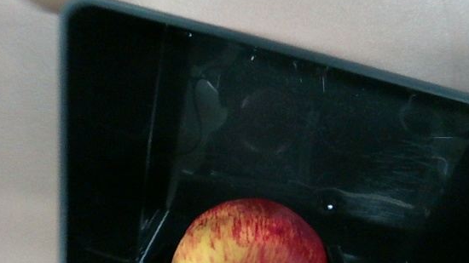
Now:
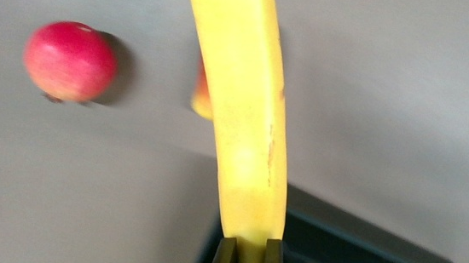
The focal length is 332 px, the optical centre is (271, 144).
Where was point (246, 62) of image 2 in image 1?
out of view
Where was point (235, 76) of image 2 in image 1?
out of view
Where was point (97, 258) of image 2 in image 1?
[3, 217]
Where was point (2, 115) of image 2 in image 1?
out of view
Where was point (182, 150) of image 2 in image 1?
[52, 13]
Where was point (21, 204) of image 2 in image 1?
out of view
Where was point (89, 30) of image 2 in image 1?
out of view
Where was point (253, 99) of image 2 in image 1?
out of view
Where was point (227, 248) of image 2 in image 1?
on the gripper
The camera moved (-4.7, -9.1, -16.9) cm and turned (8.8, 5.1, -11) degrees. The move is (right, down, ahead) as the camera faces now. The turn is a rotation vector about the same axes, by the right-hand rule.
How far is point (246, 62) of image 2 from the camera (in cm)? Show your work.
Match in image 1: out of view, so can't triangulate
Depth ≈ 12.9 cm
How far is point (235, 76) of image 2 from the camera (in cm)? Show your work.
Match in image 1: out of view, so can't triangulate
Depth ≈ 13.1 cm
